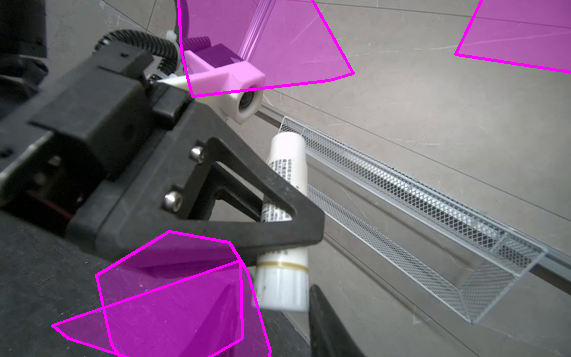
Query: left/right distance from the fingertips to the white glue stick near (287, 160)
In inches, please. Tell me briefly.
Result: Just about 0.4 inches to the right.
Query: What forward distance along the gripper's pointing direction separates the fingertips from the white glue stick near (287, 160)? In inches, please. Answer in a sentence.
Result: I'd say 1.8 inches.
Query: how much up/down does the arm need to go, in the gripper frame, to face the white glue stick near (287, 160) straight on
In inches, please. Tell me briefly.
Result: About 1.7 inches up.
